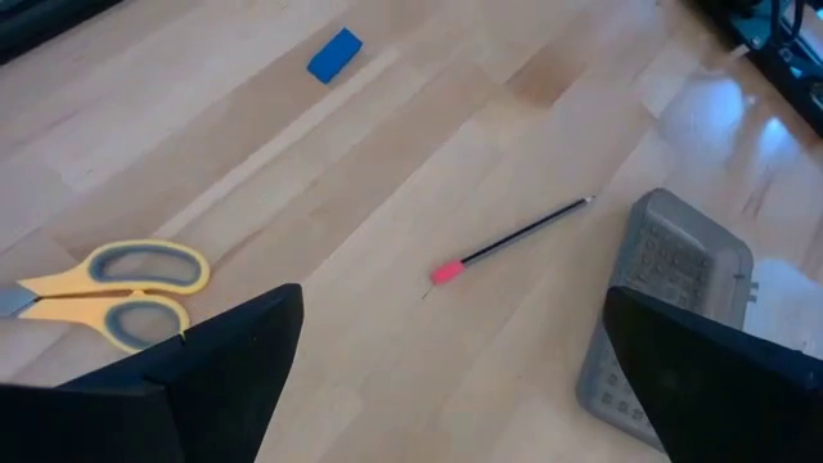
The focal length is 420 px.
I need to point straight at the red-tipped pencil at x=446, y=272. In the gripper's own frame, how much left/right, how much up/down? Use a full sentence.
The alignment correction needed for the red-tipped pencil at x=446, y=272 in the end effector's frame is 1.4cm right and 8.5cm down.
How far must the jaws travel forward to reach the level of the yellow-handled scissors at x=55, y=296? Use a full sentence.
In the pointing direction, the distance still to close between the jaws and the yellow-handled scissors at x=55, y=296 is 12.7cm.
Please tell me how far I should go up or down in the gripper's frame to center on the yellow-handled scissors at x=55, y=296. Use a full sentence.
In the gripper's own frame, the vertical correction needed to align with the yellow-handled scissors at x=55, y=296 is 6.5cm down.
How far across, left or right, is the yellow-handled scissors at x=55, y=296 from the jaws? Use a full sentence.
In the left-right direction, the yellow-handled scissors at x=55, y=296 are displaced from the claw by 23.0cm left.
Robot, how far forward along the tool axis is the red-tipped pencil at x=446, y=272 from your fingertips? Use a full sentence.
The forward offset of the red-tipped pencil at x=446, y=272 from the gripper's fingertips along the gripper's pointing direction is 20.5cm.
